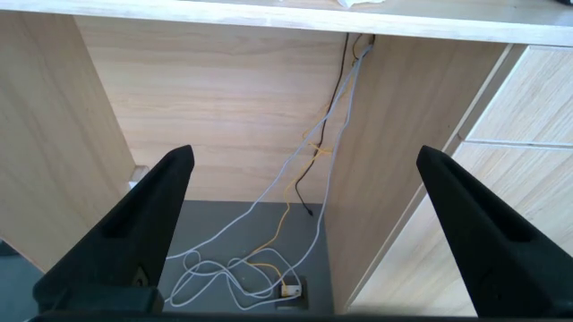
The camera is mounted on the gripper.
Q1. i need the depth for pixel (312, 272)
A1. Depth: 106.9 centimetres.

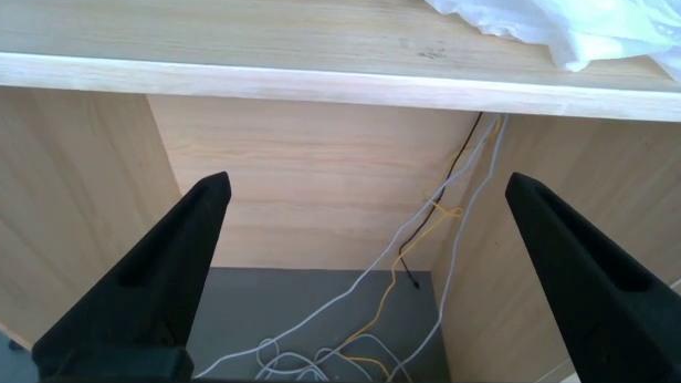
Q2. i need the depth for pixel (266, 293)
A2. Depth: 110.1 centimetres.

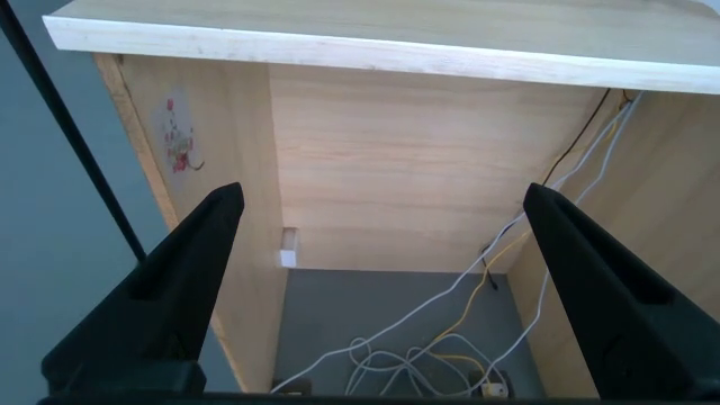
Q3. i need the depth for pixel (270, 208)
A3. Depth: 80.4 centimetres.

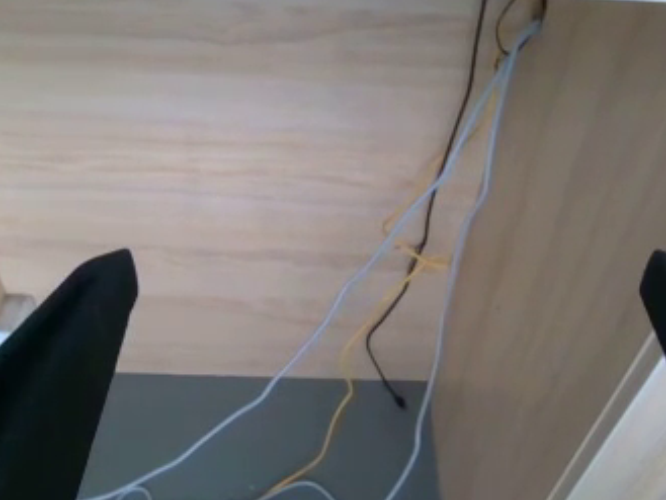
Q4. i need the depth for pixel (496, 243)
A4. Depth: 84.1 centimetres.

